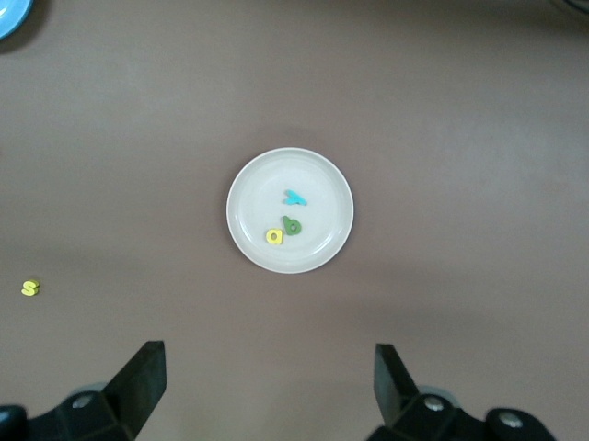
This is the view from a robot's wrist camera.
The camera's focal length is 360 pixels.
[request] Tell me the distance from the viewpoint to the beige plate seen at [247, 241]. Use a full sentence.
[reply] The beige plate seen at [247, 241] is at a depth of 57.1 cm.
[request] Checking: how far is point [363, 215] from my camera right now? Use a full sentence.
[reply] From where the picture was taken, point [363, 215] is about 58.6 cm away.
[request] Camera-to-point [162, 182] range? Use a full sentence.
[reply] Along the camera's viewing axis, point [162, 182] is 56.3 cm out.
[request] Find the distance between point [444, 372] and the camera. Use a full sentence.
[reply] Seen from the camera, point [444, 372] lies at a depth of 63.7 cm.
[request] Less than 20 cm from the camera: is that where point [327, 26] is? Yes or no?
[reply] no
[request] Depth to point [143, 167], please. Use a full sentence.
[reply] The distance between the lens and point [143, 167] is 55.8 cm.
